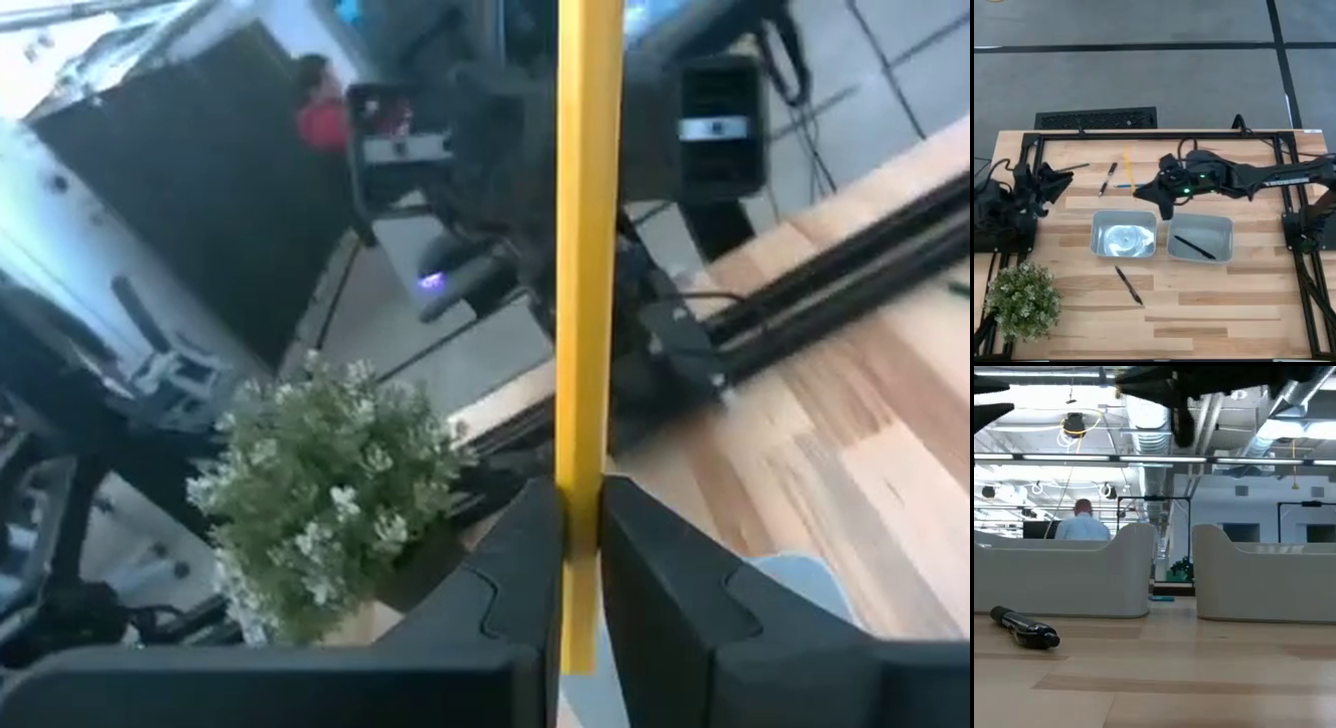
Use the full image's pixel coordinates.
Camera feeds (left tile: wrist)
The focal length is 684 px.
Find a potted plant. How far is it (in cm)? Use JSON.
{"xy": [331, 486], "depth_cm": 41.8}
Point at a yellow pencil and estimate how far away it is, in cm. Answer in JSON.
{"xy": [589, 254], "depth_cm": 8.6}
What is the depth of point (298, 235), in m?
3.947
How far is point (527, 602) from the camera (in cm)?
6.6
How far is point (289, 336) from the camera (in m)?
3.911
